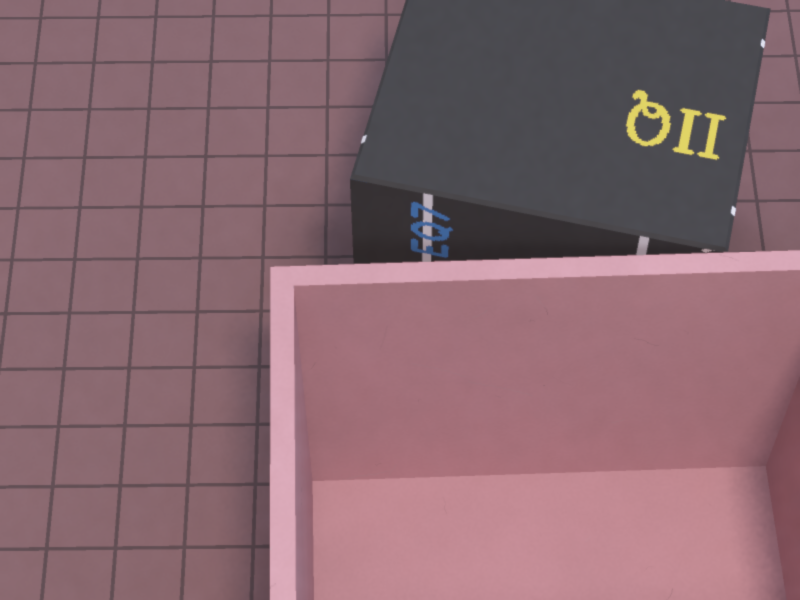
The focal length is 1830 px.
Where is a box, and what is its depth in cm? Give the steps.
Position in the image: (557, 130)
Opposite edges: (364, 132), (748, 132)
Size in the image = 748 - 364 = 384 px
True size ≈ 8.1 cm
Distance = focal length · true size / size in the image = 1830 · 8.1 / 384 = 38.6 cm
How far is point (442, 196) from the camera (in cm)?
37.7
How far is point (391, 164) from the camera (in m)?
0.38
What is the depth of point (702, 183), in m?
0.38
